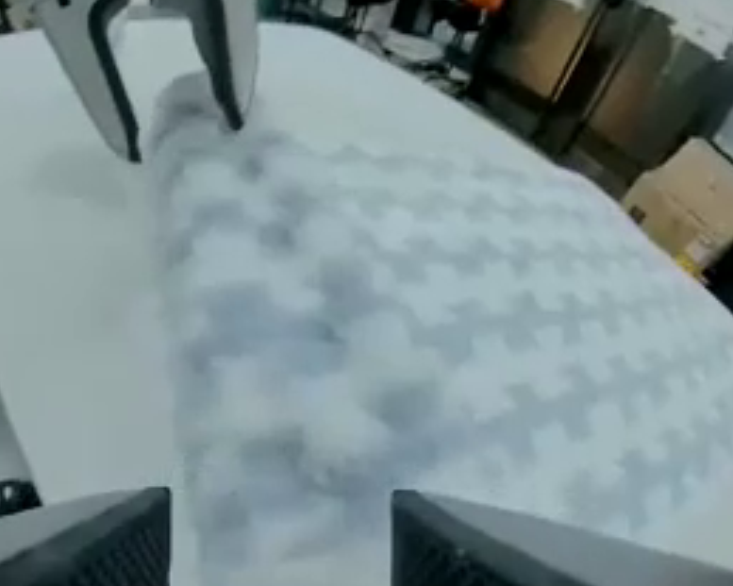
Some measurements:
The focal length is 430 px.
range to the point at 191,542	0.129 m
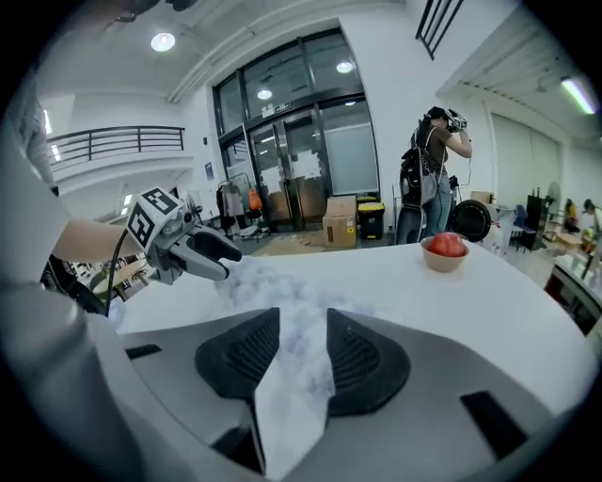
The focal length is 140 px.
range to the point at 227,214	3.158 m
